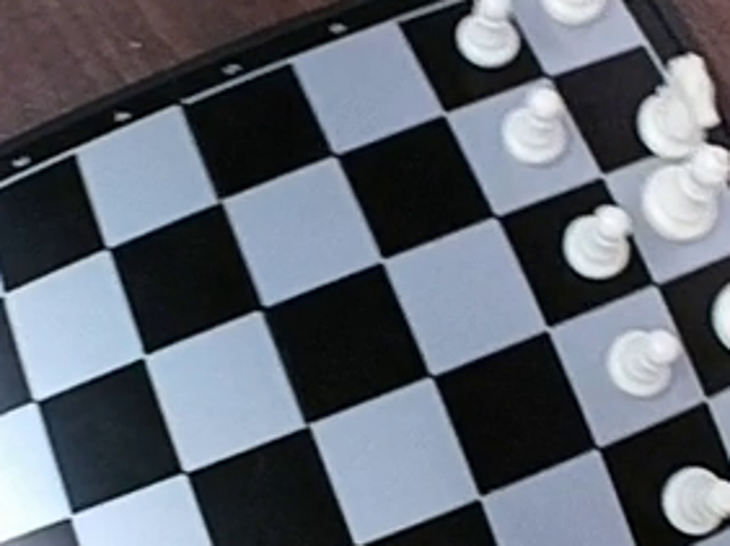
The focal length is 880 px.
Input: I'm trying to tell which is farther from the camera, the point at (55, 11) or the point at (371, 544).
Output: point at (55, 11)
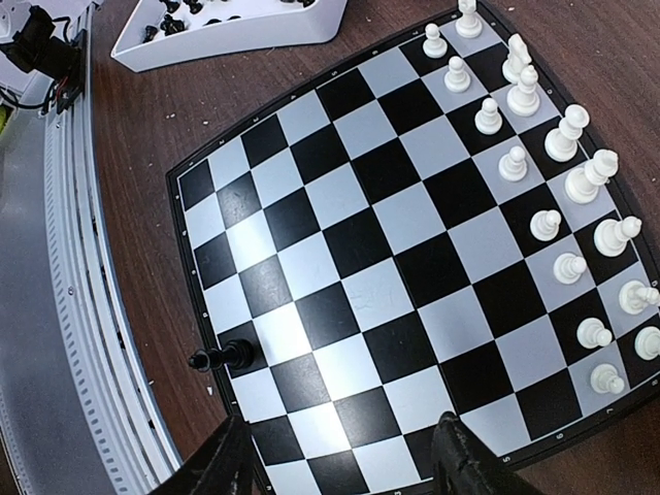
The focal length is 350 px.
Input: I'm trying to tell which is farther from the camera, the point at (322, 246) or the point at (62, 146).
Output: point at (62, 146)
